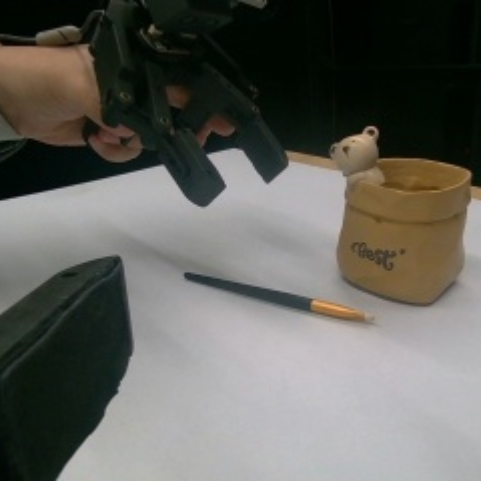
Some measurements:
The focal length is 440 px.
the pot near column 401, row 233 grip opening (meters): 0.077
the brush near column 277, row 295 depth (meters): 0.288
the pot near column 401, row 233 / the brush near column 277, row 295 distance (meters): 0.091
